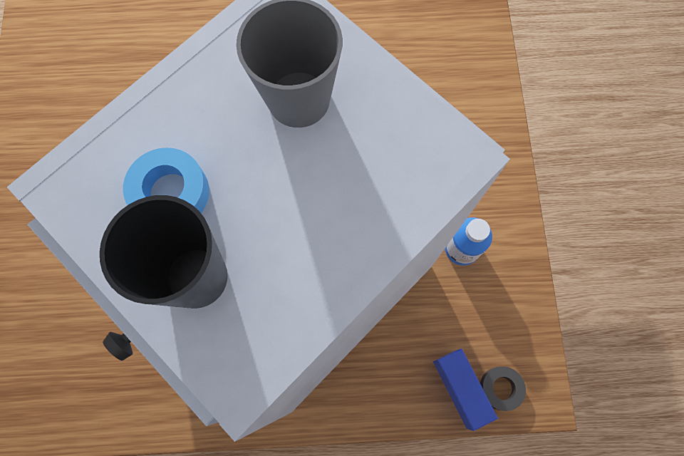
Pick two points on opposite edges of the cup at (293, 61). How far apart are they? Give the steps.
True span ~ 7.0 cm
Edge pixels: (237, 49), (336, 71)
Span in pixels = sqrt((336 - 237)**2 + (71 - 49)**2) = 101 px
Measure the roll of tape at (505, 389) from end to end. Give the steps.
True span ~ 6.1 cm
Edge pixels: (494, 367), (515, 408)
Span in pixels = sqrt((515 - 494)**2 + (408 - 367)**2) = 46 px
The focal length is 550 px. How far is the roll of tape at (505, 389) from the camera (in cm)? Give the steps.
Distance = focal length * true span / span in pixels = 550 * 6.1 / 46 = 72.9 cm
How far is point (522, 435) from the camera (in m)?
1.370
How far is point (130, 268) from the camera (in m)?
0.352
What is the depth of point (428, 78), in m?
0.927
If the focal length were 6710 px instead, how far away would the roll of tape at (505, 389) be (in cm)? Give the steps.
Distance = focal length * true span / span in pixels = 6710 * 6.1 / 46 = 889.8 cm
